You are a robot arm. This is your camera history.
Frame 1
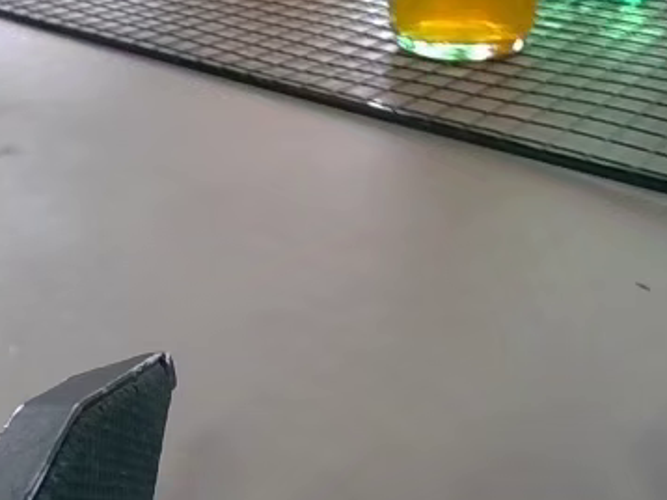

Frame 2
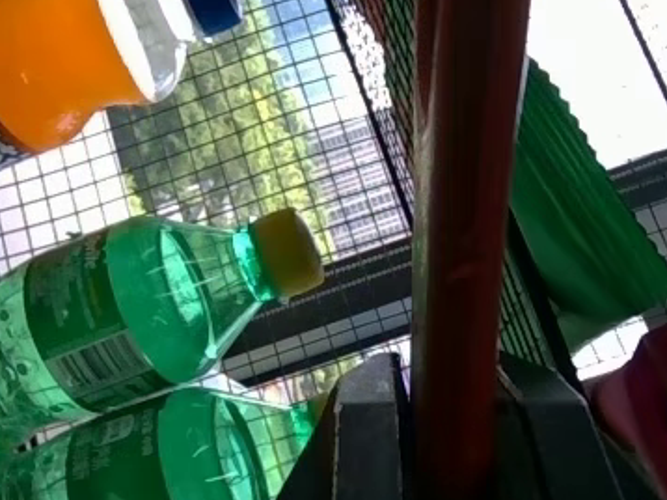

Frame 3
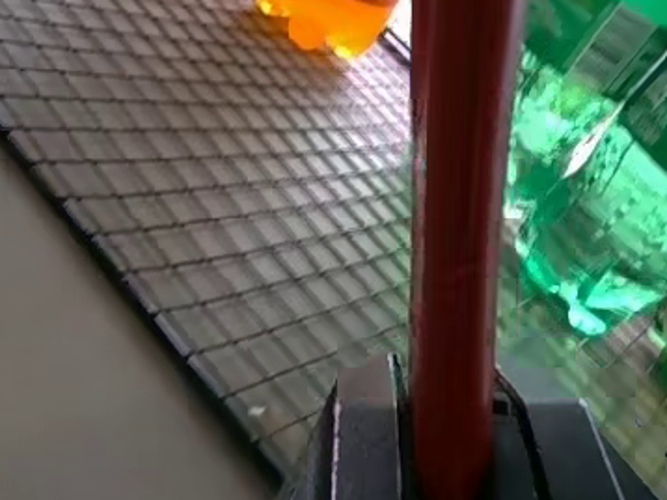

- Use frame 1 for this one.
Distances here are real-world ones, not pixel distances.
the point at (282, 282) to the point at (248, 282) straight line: 0.8 cm
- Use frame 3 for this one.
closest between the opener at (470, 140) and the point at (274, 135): The opener at (470, 140)
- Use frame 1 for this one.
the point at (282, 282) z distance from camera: 16.7 cm
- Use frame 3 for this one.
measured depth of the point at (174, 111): 24.5 cm
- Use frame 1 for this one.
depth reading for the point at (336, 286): 16.4 cm
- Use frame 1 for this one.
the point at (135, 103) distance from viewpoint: 25.7 cm
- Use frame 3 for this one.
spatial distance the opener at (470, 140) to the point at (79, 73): 19.6 cm
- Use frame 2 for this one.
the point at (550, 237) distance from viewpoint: 13.0 cm
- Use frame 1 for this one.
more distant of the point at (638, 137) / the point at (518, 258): The point at (638, 137)
